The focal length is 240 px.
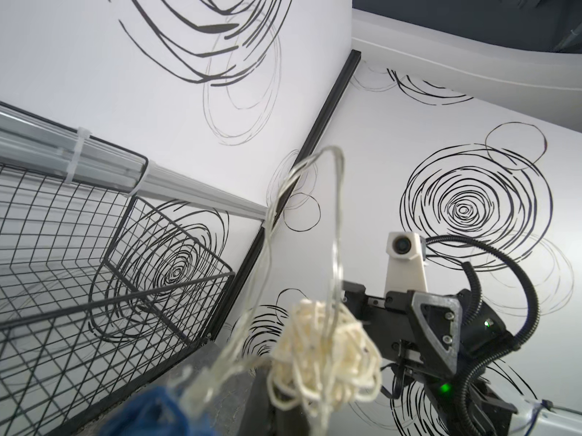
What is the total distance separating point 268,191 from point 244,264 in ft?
0.792

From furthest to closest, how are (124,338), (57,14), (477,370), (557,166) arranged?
(557,166), (124,338), (477,370), (57,14)

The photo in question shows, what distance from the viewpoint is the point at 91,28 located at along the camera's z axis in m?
0.197

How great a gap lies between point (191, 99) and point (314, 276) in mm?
569

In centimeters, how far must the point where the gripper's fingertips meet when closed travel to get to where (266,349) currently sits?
75.2

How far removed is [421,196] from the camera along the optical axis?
69.6 centimetres

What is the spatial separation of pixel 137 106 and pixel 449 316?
378mm

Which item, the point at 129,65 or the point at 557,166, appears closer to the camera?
the point at 129,65

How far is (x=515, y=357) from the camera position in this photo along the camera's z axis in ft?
2.028

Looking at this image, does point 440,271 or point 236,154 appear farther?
point 440,271

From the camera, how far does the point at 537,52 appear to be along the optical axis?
69.04 inches

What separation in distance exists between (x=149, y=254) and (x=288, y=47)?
0.429m

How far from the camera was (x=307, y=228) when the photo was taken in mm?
765

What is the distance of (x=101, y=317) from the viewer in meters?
0.362

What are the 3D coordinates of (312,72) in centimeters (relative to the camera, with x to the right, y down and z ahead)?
(4.9, -32.1, 58.5)

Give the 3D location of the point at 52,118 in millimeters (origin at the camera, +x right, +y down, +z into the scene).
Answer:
(-209, -82, 199)

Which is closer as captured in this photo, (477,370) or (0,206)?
(0,206)

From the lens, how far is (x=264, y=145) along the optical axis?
54.7cm

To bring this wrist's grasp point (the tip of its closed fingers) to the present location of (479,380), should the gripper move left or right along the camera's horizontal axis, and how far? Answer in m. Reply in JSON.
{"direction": "right", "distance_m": 0.252}

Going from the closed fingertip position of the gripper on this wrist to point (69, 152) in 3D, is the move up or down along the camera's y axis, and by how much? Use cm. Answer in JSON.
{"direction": "up", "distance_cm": 10.3}

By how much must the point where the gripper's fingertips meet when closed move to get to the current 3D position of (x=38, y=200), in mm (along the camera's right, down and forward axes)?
(-225, -67, 112)

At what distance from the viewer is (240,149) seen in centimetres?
47.6

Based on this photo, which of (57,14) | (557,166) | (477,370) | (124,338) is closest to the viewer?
(57,14)

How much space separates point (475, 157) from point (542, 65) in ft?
5.806

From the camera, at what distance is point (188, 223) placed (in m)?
0.448

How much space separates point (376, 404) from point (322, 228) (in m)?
0.470

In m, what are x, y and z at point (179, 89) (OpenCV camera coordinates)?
(-0.140, -0.150, 0.296)
